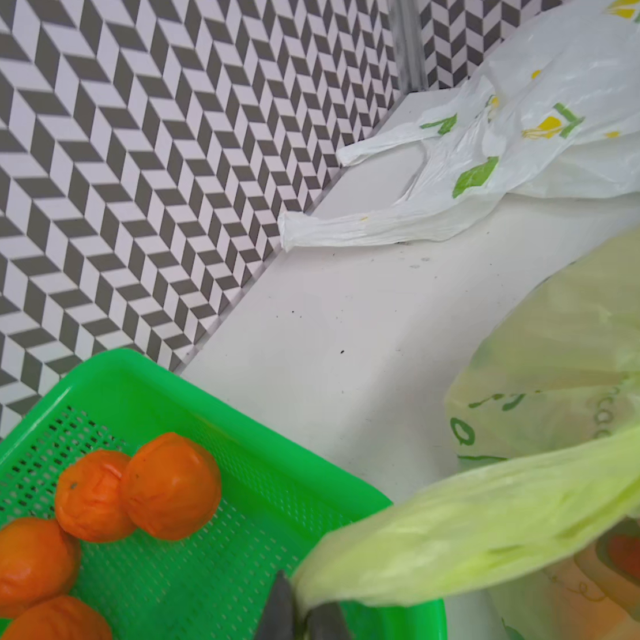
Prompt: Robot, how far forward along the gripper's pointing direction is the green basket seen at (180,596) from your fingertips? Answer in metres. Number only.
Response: 0.13

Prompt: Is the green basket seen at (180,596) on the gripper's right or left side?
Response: left

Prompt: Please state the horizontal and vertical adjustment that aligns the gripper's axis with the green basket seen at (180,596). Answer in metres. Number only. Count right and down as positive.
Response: (-0.07, 0.20)

